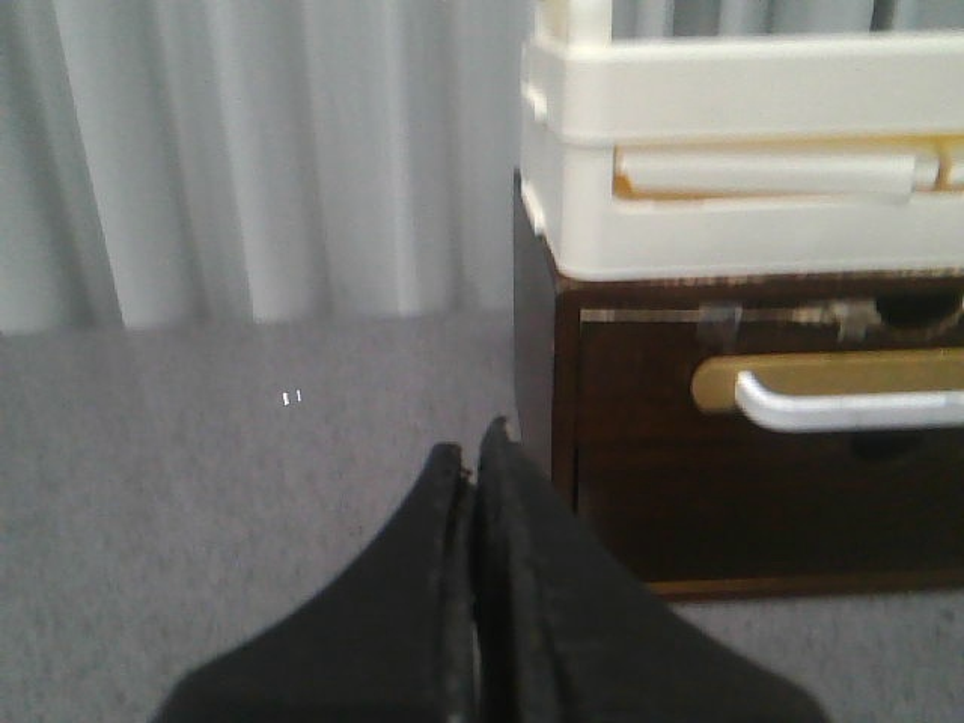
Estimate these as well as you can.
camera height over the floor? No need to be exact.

About 33 centimeters.

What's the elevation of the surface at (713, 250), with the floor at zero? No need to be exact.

About 22 centimeters.

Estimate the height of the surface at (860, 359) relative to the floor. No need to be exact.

About 16 centimeters.

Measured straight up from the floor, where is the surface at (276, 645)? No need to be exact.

About 29 centimeters.

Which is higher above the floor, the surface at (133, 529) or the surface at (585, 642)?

The surface at (585, 642).

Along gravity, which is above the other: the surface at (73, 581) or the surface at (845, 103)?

The surface at (845, 103).

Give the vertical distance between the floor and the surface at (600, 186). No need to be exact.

About 25 centimeters.

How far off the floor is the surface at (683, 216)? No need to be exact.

About 24 centimeters.

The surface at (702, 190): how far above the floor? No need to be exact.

About 25 centimeters.

